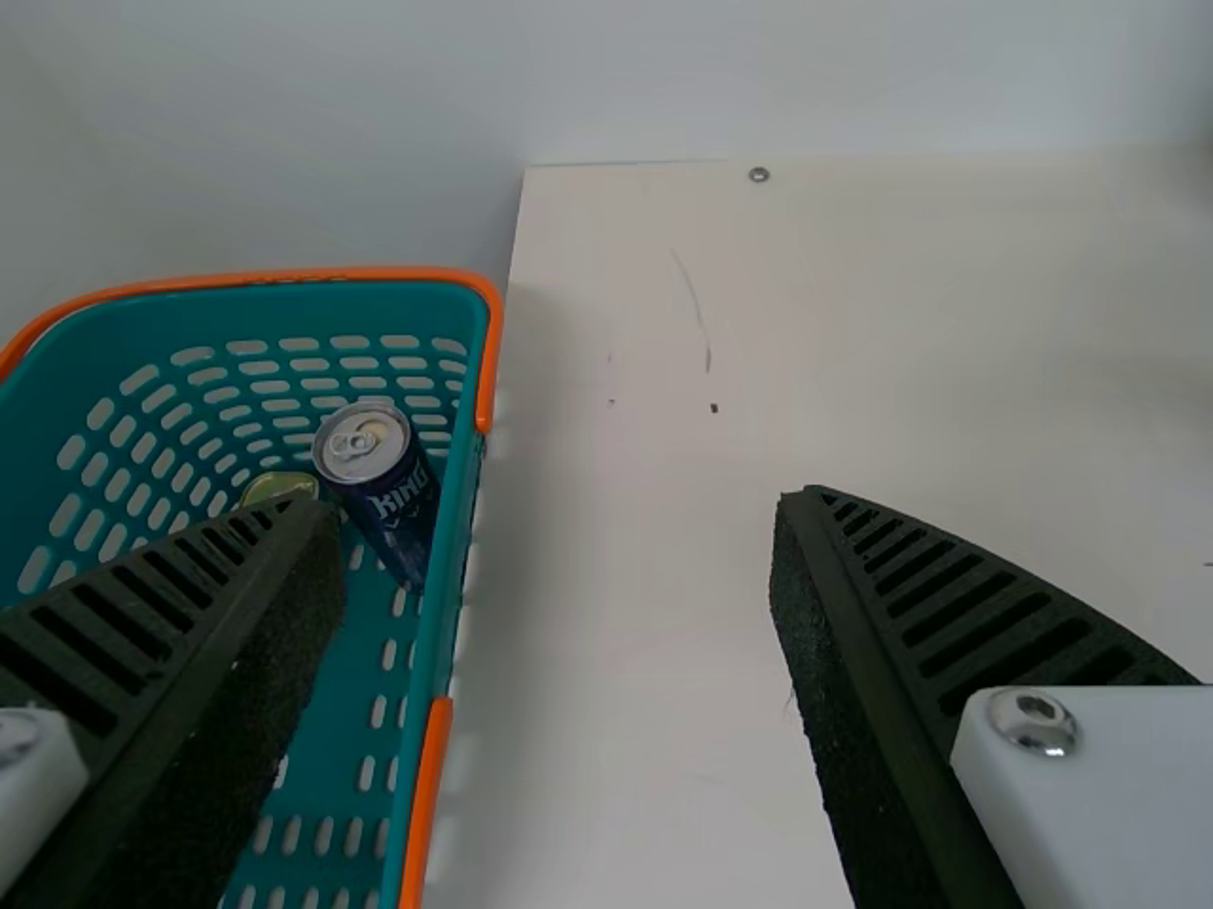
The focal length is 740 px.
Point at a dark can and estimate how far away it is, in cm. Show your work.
Position in the image: (372, 464)
Opposite edges: (349, 514), (433, 470)
Size in pixels = √((433 - 349)² + (514 - 470)²) = 95 px
Physical size ≈ 5.2 cm
Distance = focal length · physical size / size in pixels = 740 · 5.2 / 95 = 40.5 cm
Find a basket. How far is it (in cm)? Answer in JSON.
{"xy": [148, 396], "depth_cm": 46.8}
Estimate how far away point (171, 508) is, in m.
0.488
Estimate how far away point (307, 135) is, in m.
0.529
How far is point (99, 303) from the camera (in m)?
0.430
